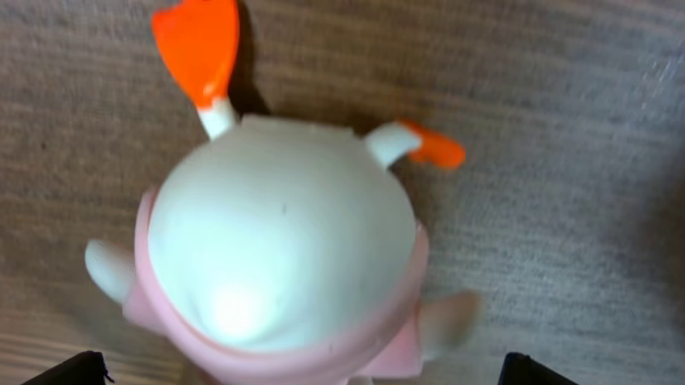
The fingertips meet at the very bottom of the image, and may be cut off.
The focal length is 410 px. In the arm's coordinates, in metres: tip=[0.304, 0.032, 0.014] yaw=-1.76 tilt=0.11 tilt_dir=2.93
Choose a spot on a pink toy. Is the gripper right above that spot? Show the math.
Pink toy: at (271, 275)
Spot straight below the gripper: (301, 373)
Error right in the image: about -0.004 m
Error up in the image: about 0.044 m
Image right, in the arm's axes = (cos(yaw), sin(yaw)) = (cos(-1.76), sin(-1.76)) = (-0.188, -0.982)
Image up, in the arm's axes = (-sin(yaw), cos(yaw)) = (0.982, -0.188)
Move = error right * image right + error up * image up = -0.004 * (-0.188, -0.982) + 0.044 * (0.982, -0.188) = (0.044, -0.004) m
New position = tip + move = (0.304, 0.032) + (0.044, -0.004) = (0.348, 0.028) m
Length of the move = sqrt(0.044^2 + (-0.004)^2) = 0.044 m
Lined up (within 0.02 m)? 0.044 >= 0.02, so no
